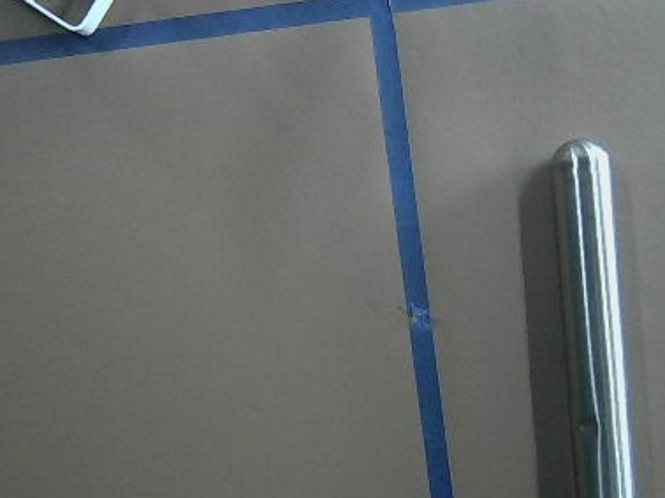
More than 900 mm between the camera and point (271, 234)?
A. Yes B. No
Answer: B
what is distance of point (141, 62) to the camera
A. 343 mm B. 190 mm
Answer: A
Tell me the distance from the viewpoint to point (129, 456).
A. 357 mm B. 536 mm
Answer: A
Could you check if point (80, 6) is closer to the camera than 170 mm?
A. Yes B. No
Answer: B
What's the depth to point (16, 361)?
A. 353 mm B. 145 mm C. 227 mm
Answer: A
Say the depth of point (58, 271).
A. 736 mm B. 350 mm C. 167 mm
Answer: B
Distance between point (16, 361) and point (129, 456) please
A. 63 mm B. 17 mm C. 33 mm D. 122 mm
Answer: A
